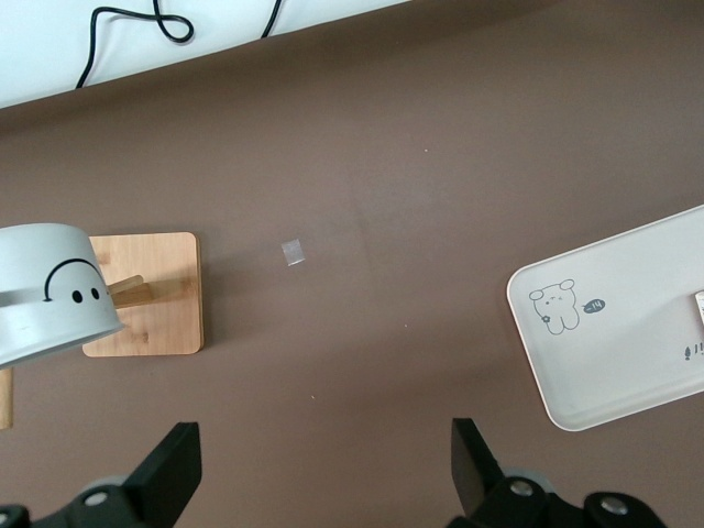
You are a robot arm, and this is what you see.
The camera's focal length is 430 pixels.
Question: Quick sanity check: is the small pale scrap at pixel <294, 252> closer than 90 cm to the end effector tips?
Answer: Yes

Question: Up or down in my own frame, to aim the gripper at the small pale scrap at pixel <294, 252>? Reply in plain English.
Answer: For pointing at the small pale scrap at pixel <294, 252>, the required vertical shift in the gripper's frame is up.

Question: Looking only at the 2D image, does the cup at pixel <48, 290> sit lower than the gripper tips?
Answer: No.

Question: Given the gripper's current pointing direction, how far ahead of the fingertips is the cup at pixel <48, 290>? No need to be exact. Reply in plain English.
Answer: The gripper's remaining advance to be level with the cup at pixel <48, 290> is 12 cm.

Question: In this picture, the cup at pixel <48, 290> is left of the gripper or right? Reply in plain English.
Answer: In this image, the cup at pixel <48, 290> sits on the gripper's left.

